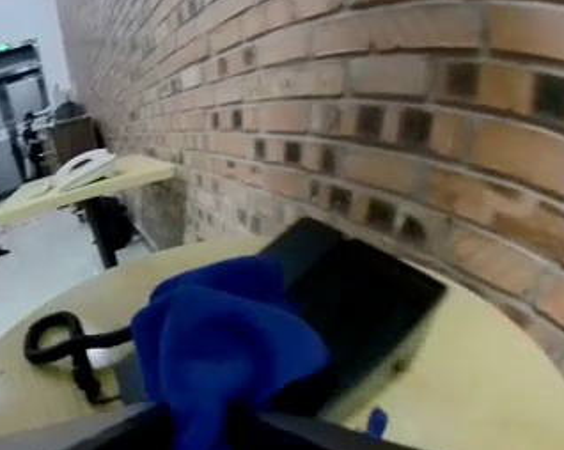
Q1. Is there a phone in view? Yes or no?
A1. yes

Q2. Distance of the cloth at (220, 344) from the lens in metres? Roughly is fine. Answer "N/A" if you can't see it.
A2. 0.09 m

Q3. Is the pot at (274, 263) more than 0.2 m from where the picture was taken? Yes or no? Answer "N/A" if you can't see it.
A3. N/A

